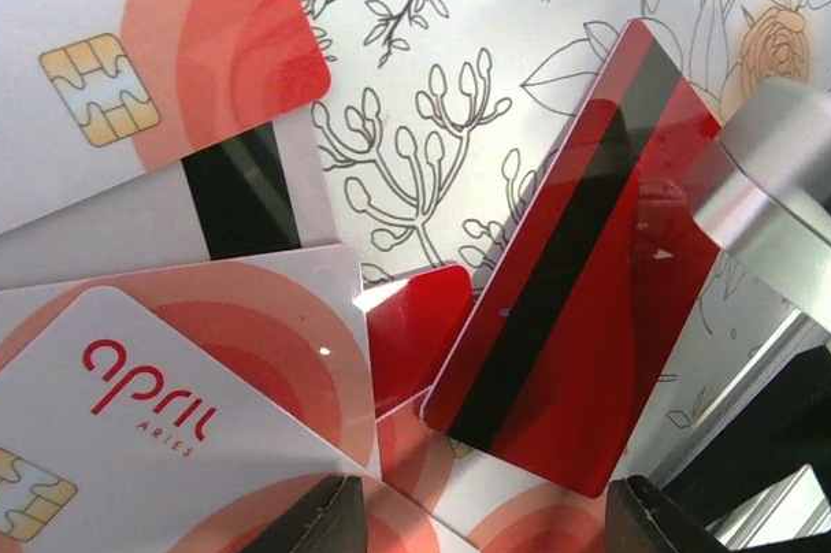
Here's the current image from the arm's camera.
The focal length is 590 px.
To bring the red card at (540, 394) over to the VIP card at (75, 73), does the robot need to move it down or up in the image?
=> up
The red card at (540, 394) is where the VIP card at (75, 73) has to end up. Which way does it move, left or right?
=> right
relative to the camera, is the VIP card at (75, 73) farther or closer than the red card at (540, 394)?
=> closer
